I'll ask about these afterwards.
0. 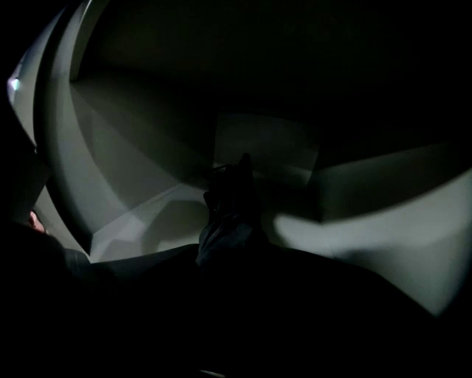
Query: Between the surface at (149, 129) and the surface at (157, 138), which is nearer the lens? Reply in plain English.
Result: the surface at (149, 129)
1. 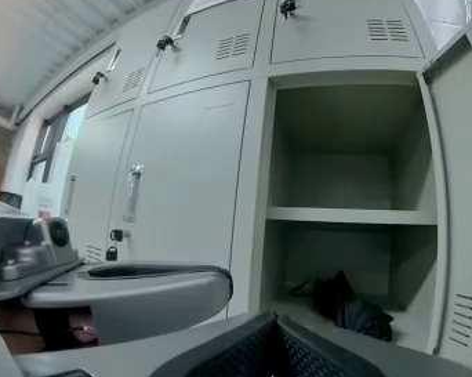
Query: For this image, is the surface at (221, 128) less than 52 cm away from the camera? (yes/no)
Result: yes
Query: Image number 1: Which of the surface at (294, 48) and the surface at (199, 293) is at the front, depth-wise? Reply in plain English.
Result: The surface at (199, 293), by the look of it.
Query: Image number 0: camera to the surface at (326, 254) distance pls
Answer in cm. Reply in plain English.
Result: Roughly 11.8 cm.
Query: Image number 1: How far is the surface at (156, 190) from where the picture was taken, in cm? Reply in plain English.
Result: Depth: 36.7 cm.
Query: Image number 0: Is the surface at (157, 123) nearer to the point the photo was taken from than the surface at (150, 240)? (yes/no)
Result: no
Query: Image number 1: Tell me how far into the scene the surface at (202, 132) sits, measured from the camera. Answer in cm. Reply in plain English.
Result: The depth is 35.2 cm.
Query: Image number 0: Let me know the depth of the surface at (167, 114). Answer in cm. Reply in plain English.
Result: Approximately 16.4 cm.
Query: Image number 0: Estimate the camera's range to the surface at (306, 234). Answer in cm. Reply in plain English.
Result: Around 15.4 cm.
